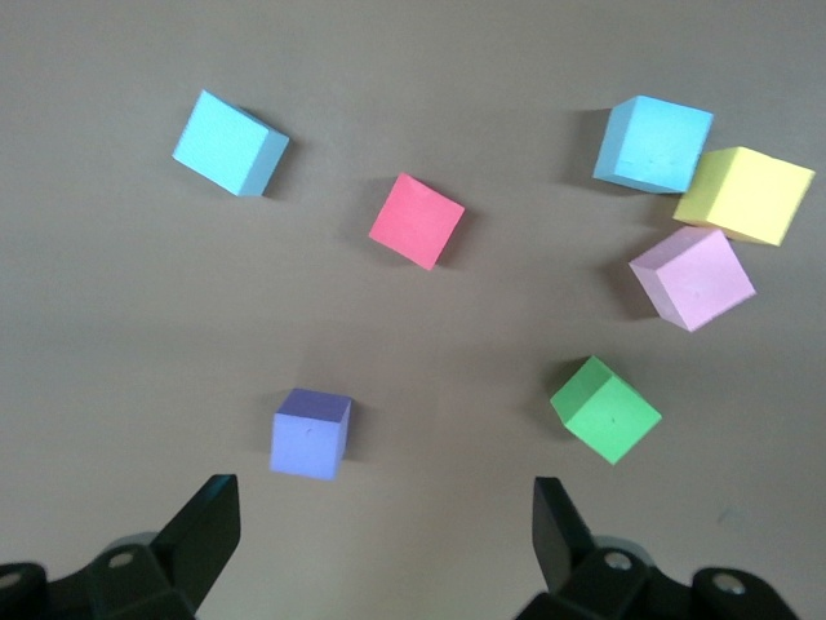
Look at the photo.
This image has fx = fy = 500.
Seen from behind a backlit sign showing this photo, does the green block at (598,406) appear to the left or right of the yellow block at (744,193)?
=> right
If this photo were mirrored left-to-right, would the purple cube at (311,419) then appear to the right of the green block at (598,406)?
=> yes
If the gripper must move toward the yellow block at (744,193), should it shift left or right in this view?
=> right
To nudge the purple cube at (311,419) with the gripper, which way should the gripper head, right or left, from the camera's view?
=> left
